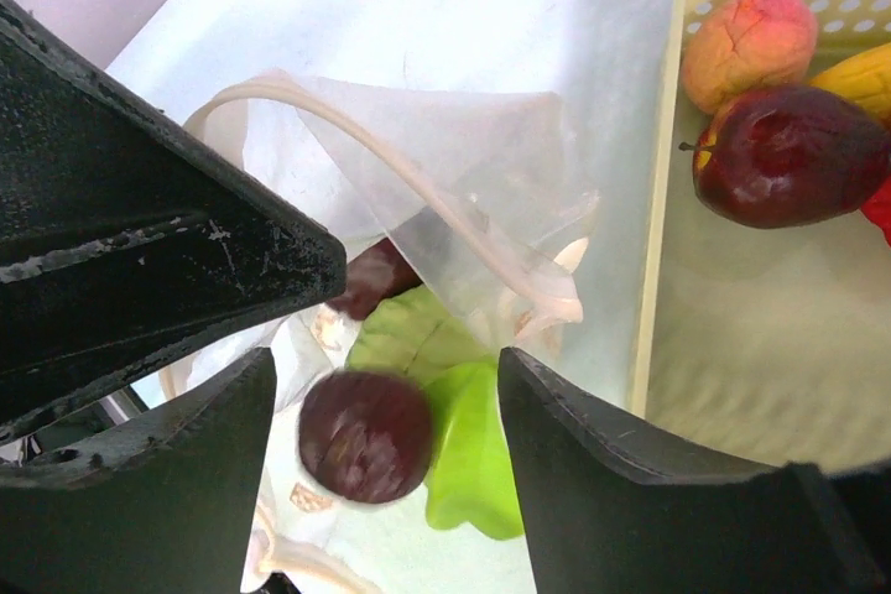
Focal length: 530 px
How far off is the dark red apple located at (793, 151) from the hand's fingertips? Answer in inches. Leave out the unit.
9.6
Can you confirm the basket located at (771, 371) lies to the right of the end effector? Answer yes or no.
yes
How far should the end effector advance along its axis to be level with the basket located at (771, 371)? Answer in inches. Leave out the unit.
2.9
